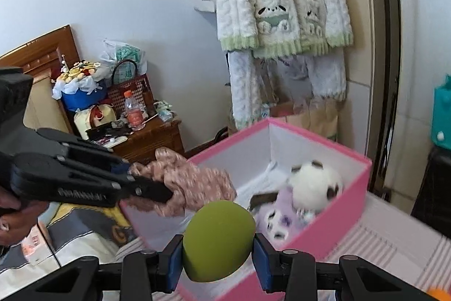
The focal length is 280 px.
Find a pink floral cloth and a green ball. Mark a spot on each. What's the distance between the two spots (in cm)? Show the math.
Pink floral cloth: at (195, 185), depth ≈ 25.2 cm
Green ball: at (219, 233), depth ≈ 13.1 cm
Difference across the image ≈ 3.0 cm
Depth difference = 25.2 - 13.1 = 12.1 cm
Straight-line distance = √(difference across the image² + depth difference²) = √(3.0² + 12.1²) = 12.5 cm
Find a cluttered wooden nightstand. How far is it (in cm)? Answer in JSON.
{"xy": [140, 147], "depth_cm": 113.9}
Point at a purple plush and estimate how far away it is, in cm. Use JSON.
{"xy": [278, 222], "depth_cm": 35.8}
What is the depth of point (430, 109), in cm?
78.0
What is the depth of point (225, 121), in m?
1.75
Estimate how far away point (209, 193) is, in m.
0.25
